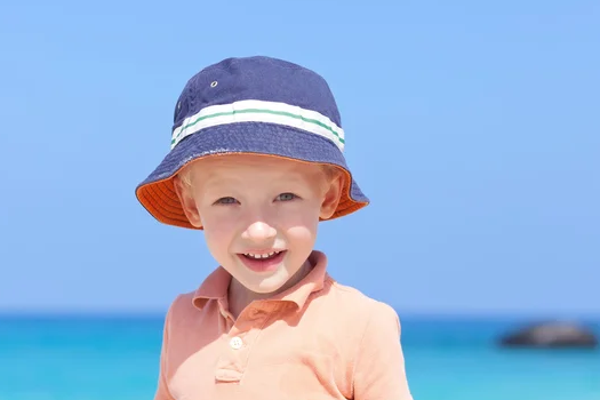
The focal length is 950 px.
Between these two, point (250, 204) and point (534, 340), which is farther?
point (534, 340)

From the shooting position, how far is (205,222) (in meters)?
2.16

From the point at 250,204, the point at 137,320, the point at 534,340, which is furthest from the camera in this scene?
the point at 137,320

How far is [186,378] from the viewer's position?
86.6 inches

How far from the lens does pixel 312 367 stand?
81.4 inches

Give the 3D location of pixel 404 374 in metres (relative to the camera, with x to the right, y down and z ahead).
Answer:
(0.23, 0.39, 2.13)

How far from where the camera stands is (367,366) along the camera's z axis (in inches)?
81.8

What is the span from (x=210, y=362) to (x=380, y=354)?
1.26 ft

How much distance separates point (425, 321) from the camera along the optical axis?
177 feet

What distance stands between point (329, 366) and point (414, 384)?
43.4 feet

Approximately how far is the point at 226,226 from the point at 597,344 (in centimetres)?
2374

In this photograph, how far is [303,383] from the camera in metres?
2.06

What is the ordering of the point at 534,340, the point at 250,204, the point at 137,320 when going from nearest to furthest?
the point at 250,204 → the point at 534,340 → the point at 137,320

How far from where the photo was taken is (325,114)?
2.13 m

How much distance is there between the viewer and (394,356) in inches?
83.0

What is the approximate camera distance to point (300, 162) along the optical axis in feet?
6.82

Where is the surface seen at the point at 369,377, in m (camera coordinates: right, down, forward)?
(0.15, 0.39, 2.07)

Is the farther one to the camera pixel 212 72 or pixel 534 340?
pixel 534 340

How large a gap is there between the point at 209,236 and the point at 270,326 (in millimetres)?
245

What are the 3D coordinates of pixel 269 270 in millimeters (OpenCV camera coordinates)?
(-68, 155, 2098)

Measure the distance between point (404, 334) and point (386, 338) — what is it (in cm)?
3211

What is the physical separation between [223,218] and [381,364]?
470mm
